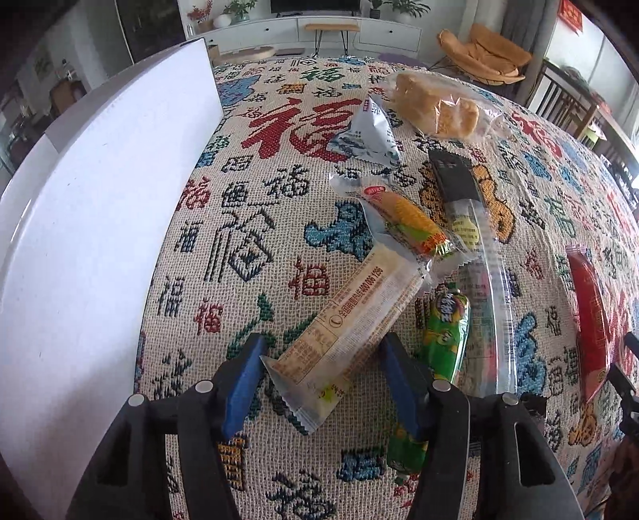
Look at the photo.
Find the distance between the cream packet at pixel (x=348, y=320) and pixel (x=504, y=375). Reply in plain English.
The vector from the cream packet at pixel (x=348, y=320) to pixel (x=504, y=375) has a length of 9.5 cm.
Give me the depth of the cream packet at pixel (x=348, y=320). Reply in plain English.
The estimated depth of the cream packet at pixel (x=348, y=320) from the camera is 11.1 cm.
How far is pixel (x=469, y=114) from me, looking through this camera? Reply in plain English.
The depth at pixel (x=469, y=114) is 16.7 cm.
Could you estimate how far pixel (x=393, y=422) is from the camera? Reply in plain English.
The distance between the lens and pixel (x=393, y=422) is 10.5 cm.
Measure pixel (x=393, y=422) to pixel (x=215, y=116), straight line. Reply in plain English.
The real-world distance between pixel (x=393, y=422) and pixel (x=215, y=116) is approximately 28.6 cm.
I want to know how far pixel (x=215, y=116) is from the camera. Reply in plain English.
Relative to the camera, pixel (x=215, y=116) sits at a depth of 19.1 cm.
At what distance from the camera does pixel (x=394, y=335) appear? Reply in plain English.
Pixel (x=394, y=335) has a depth from the camera of 10.9 cm.
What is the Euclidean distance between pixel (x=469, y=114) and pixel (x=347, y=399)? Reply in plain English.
The distance separating pixel (x=469, y=114) and pixel (x=347, y=399) is roughly 25.6 cm.
